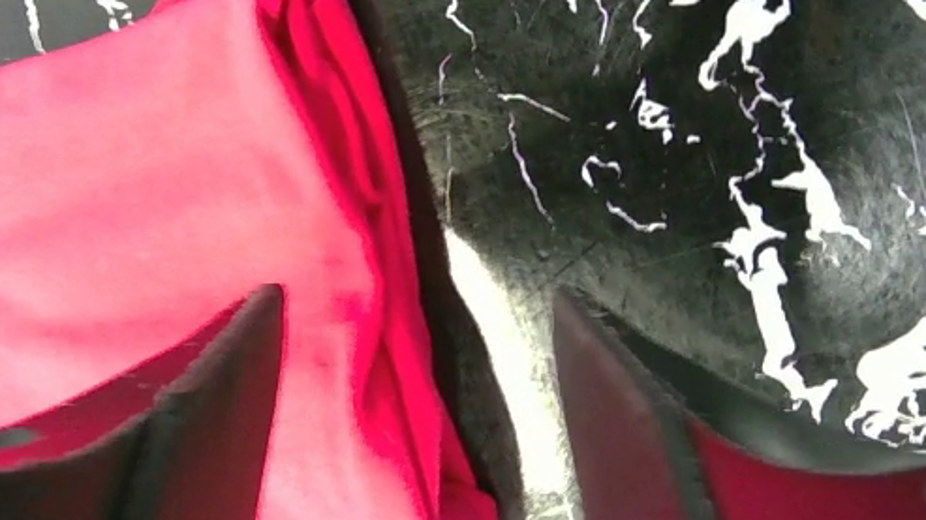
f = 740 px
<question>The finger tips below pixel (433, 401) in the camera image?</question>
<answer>No.</answer>
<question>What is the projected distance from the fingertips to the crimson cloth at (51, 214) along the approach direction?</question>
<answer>1.9 in.</answer>
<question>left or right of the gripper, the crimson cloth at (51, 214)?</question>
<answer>The crimson cloth at (51, 214)? left.</answer>
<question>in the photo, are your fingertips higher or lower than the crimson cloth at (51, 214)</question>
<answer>In the photo, the fingertips appear lower than the crimson cloth at (51, 214).</answer>
